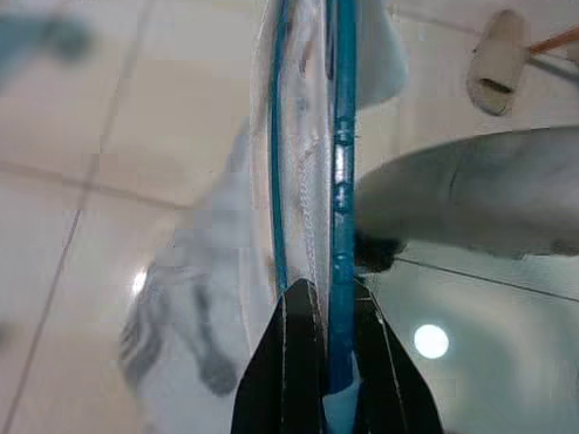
Prompt: For my depth test, please say which of the surface at (161, 248) and the surface at (467, 43) is the farther object.
A. the surface at (467, 43)
B. the surface at (161, 248)
Response: A.

Prompt: hey which is further back, the surface at (339, 194) or the surface at (479, 112)
A. the surface at (339, 194)
B. the surface at (479, 112)
Response: B.

Prompt: How far apart, point to point, are the surface at (161, 248) and the surface at (339, 194)?
A. 76 centimetres
B. 37 centimetres
Response: A.

Prompt: Roughly how far is the surface at (157, 131) from the surface at (58, 346) in the actual scene?
A. 85 centimetres
B. 40 centimetres
Response: B.

